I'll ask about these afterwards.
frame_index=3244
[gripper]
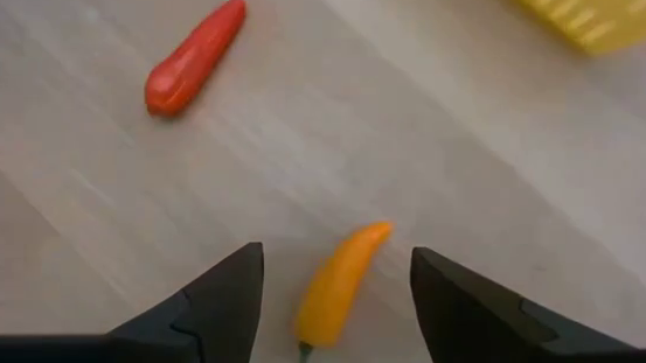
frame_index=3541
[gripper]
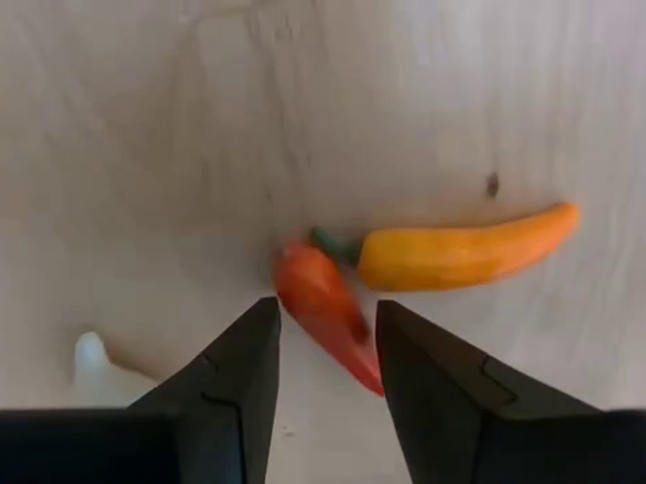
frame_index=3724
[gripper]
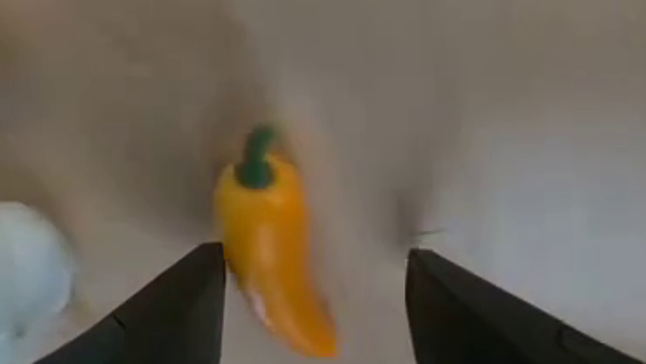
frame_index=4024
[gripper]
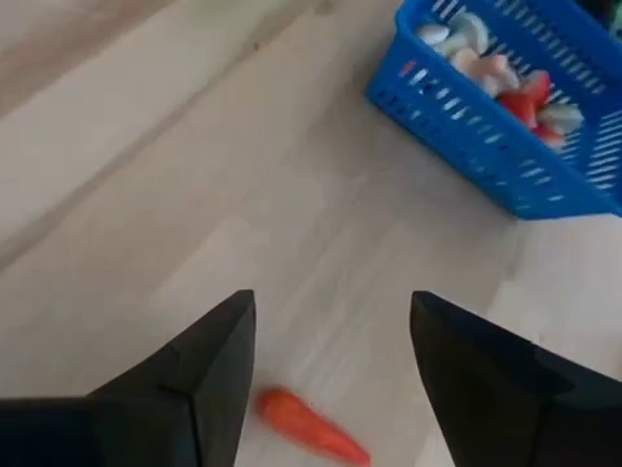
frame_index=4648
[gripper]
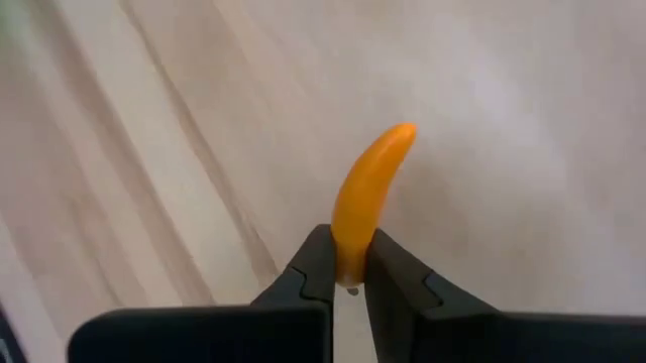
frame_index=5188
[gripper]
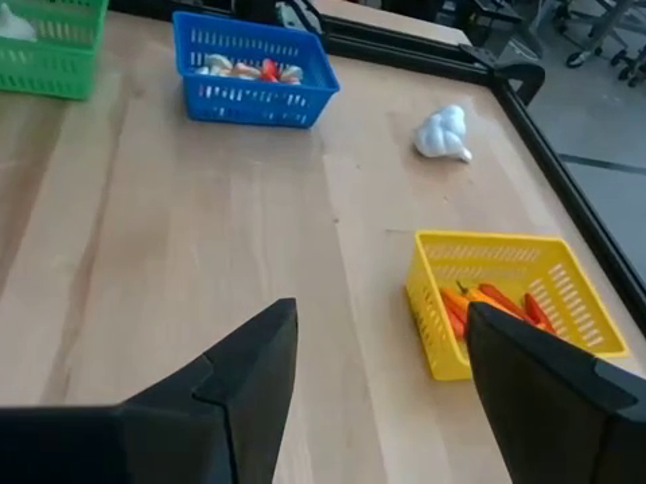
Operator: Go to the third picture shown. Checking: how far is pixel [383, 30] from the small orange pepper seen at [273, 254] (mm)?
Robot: 41 millimetres
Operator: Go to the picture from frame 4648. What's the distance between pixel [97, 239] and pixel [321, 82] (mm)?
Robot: 183 millimetres
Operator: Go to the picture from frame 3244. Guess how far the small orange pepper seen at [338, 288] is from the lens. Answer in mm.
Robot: 130 millimetres
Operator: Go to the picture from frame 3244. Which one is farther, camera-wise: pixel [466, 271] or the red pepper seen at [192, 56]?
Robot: The red pepper seen at [192, 56]
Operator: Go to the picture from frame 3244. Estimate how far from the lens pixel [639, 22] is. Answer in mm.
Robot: 123 millimetres
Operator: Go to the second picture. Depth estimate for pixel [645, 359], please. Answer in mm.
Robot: 126 millimetres
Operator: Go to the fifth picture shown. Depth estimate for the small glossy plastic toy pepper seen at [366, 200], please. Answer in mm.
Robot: 90 millimetres
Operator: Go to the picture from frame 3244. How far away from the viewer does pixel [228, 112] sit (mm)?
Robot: 149 millimetres
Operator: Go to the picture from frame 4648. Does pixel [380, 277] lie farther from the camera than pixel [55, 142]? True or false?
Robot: False
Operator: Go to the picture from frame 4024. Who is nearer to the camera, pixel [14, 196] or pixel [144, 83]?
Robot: Pixel [14, 196]
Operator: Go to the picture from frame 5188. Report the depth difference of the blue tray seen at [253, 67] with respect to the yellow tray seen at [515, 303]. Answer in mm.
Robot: 92 millimetres
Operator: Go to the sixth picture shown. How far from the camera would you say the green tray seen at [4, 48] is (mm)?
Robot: 355 millimetres
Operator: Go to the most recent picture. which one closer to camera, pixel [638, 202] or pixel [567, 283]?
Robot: Pixel [567, 283]
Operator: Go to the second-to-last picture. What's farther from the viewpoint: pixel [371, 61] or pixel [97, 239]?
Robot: Pixel [97, 239]
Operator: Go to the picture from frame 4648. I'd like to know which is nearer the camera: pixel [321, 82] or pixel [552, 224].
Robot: Pixel [552, 224]
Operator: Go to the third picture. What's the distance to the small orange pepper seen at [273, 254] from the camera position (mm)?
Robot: 98 millimetres
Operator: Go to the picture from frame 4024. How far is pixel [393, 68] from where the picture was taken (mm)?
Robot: 210 millimetres
